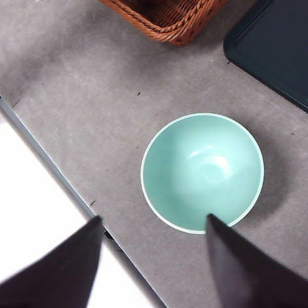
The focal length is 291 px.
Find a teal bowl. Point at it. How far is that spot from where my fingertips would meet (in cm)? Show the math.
Where the fingertips would meet: pixel (154, 224), depth ≈ 12.3 cm
Teal bowl: pixel (202, 171), depth ≈ 32.9 cm
Ahead = object depth - fingertip depth = 32.9 - 12.3 = 20.6 cm
Right of the fingertips ≈ 5.6 cm
Down from the fingertips ≈ -1.1 cm
Total distance = √(ahead² + right² + down²) = √(20.6² + 5.6² + (-1.1)²) = 21.4 cm
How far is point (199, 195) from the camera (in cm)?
32.0
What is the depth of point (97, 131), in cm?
40.2
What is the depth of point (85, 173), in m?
0.39
